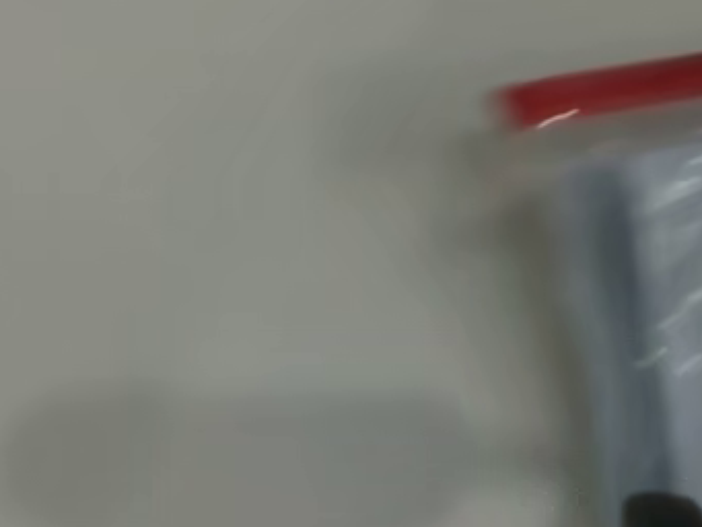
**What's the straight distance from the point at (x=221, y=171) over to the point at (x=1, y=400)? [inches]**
2.6 in.

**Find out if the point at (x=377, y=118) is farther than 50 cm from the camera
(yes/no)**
No.

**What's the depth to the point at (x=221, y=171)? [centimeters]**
27.9 cm.

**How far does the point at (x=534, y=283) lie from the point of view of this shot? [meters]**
0.277 m.

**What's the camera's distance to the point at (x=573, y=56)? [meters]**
0.290 m.

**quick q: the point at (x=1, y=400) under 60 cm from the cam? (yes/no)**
Yes.

